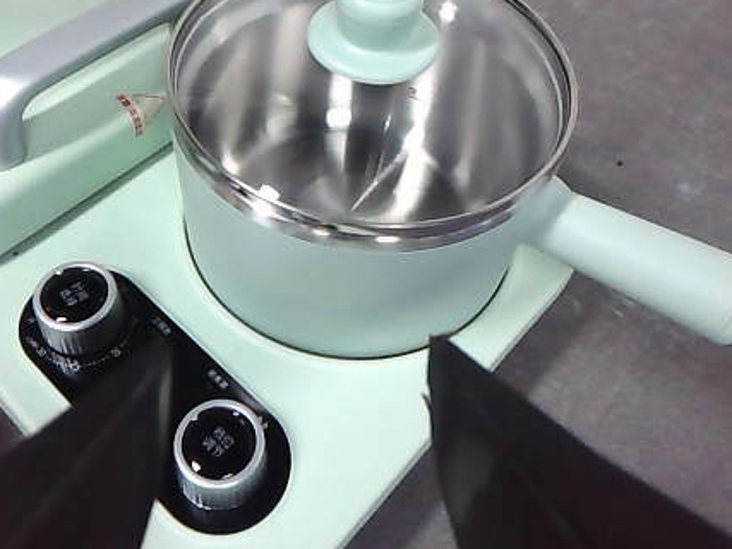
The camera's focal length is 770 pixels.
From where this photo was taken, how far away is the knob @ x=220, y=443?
279mm

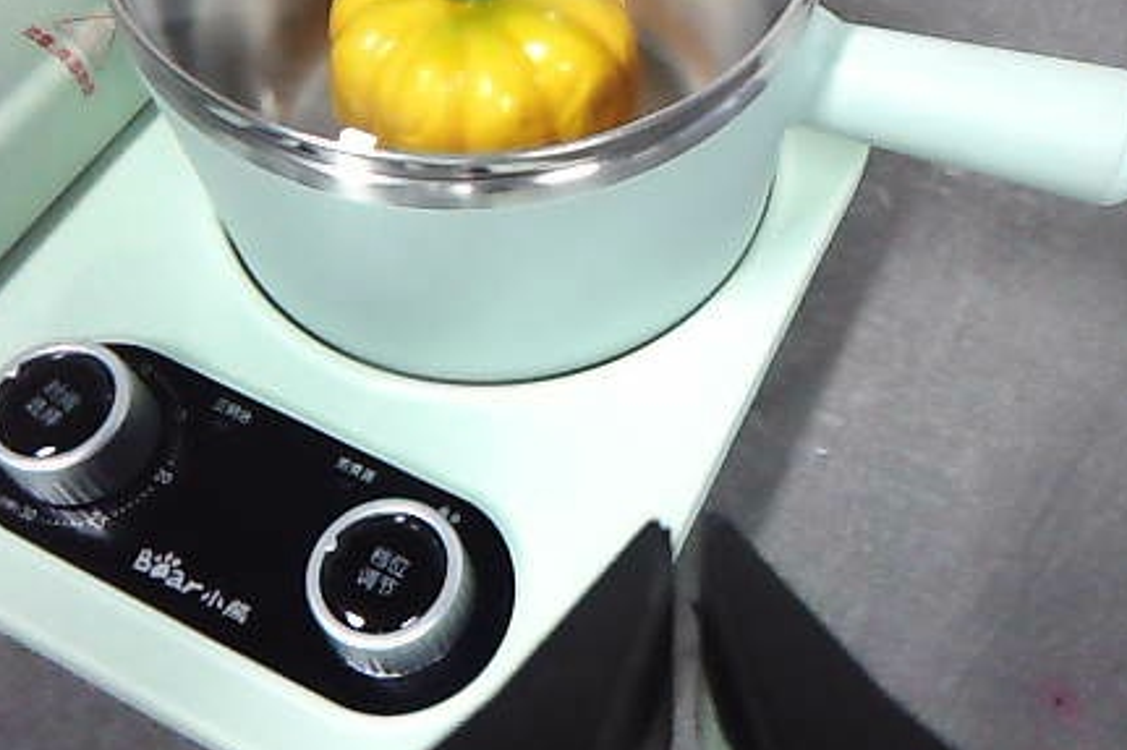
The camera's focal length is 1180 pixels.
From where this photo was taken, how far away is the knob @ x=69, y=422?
264mm

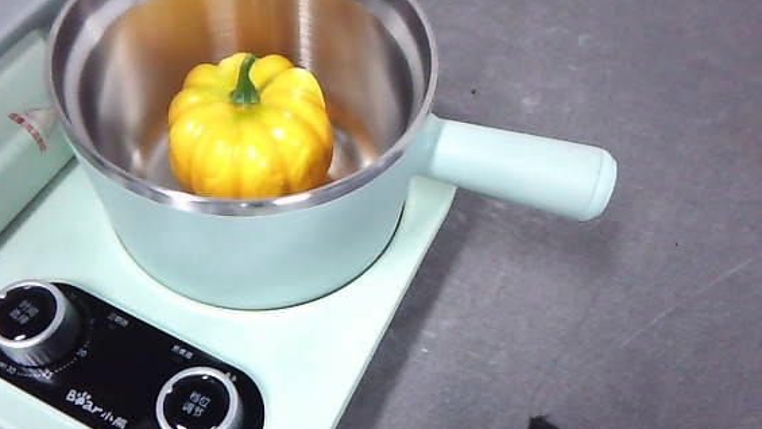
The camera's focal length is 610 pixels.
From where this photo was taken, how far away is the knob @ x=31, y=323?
260mm

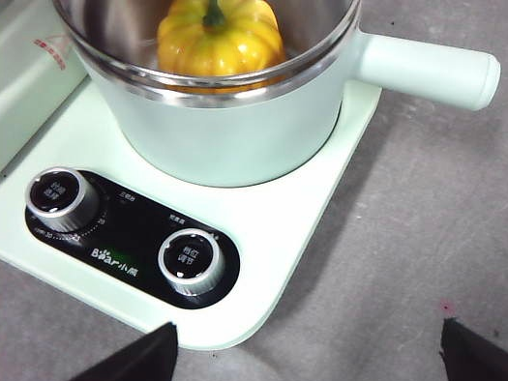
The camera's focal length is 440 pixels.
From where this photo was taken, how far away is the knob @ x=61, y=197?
247mm

